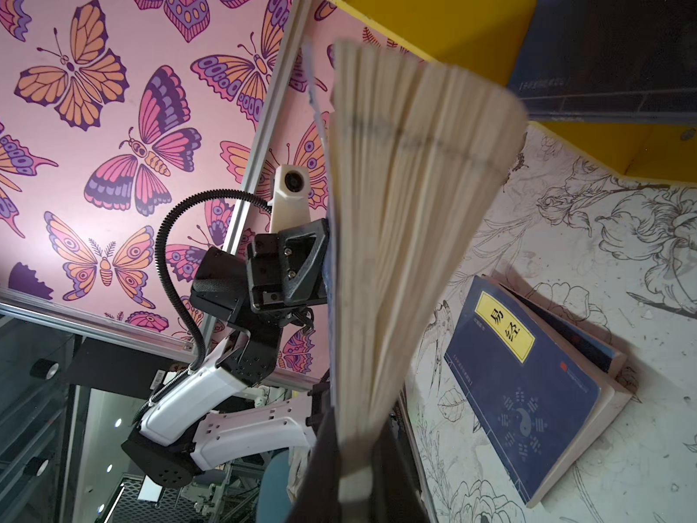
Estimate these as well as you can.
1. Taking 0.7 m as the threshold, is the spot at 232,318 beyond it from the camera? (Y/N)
N
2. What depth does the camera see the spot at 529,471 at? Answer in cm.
approximately 27 cm
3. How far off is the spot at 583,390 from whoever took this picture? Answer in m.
approximately 0.23 m
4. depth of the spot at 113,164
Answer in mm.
approximately 615 mm
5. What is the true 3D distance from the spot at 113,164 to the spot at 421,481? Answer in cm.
approximately 79 cm
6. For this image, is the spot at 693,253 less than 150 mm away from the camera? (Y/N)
N
